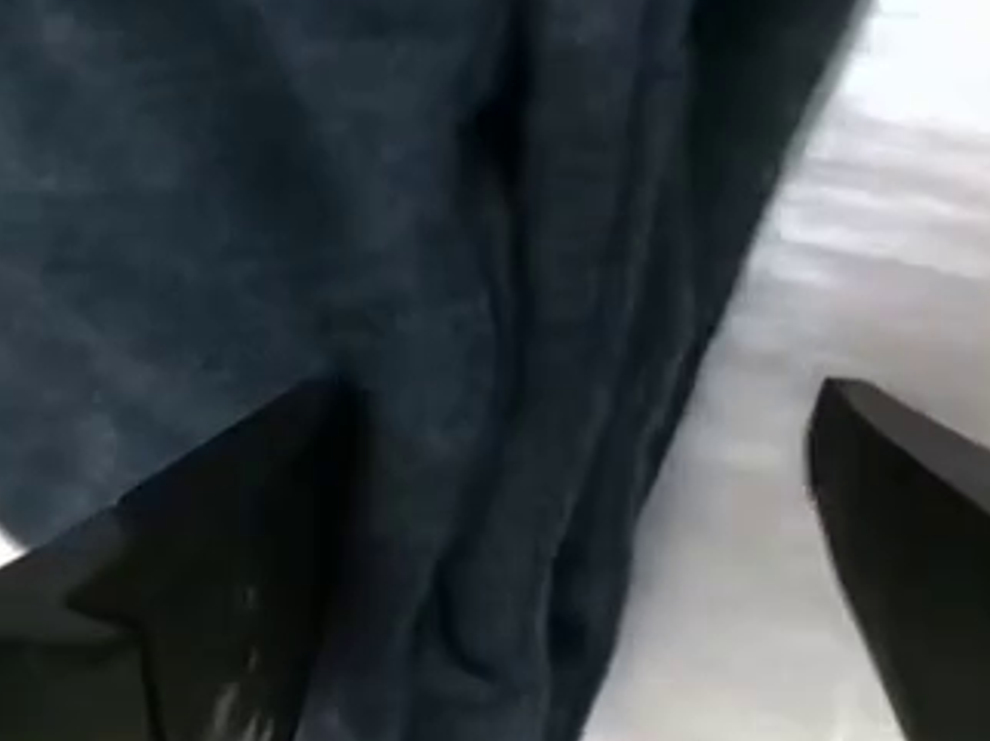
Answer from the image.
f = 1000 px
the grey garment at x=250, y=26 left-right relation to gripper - Left.
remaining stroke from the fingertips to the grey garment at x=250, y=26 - 2.5 centimeters.
